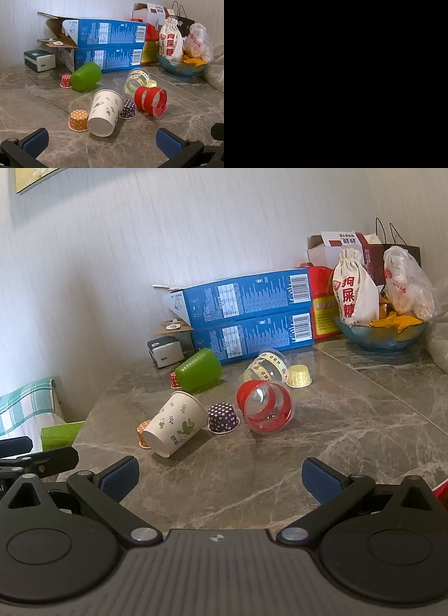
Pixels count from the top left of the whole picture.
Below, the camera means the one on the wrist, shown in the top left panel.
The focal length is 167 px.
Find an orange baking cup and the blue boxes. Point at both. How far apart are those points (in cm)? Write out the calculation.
Orange baking cup: pixel (79, 120), depth ≈ 33.1 cm
Blue boxes: pixel (109, 44), depth ≈ 61.9 cm
Difference in the image plane ≈ 24.5 cm
Depth difference = 61.9 − 33.1 = 28.8 cm
Straight-line distance = √(difference in the image plane² + depth difference²) = √(24.5² + 28.8²) = 37.8 cm
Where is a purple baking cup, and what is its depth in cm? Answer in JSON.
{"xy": [129, 109], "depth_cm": 38.2}
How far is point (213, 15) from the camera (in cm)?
81.4
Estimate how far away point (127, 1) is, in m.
0.877
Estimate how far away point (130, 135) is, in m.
0.336
